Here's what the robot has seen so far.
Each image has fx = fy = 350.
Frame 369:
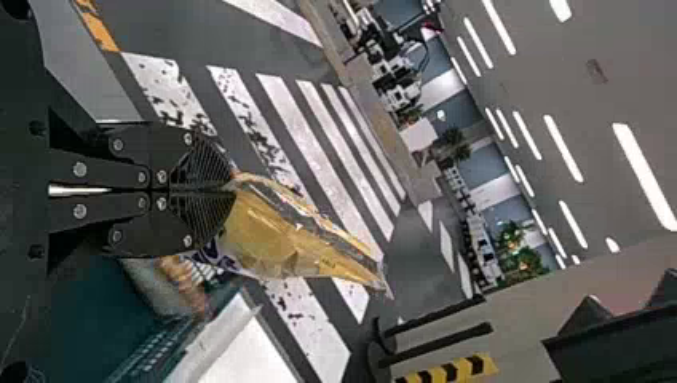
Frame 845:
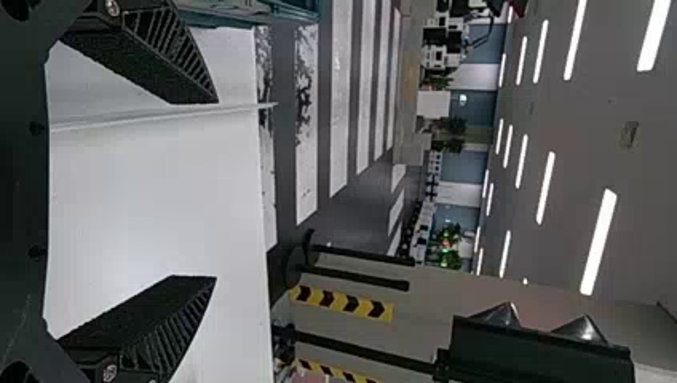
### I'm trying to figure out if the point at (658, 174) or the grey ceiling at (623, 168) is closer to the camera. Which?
The point at (658, 174)

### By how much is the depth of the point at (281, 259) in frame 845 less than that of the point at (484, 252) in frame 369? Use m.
6.83 meters

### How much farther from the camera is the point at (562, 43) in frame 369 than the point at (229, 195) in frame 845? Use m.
3.21 meters

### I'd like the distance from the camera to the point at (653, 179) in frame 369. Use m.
3.31 meters

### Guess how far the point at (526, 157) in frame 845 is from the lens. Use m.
7.58 meters

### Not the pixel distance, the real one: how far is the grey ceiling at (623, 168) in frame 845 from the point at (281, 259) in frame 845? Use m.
3.36 meters

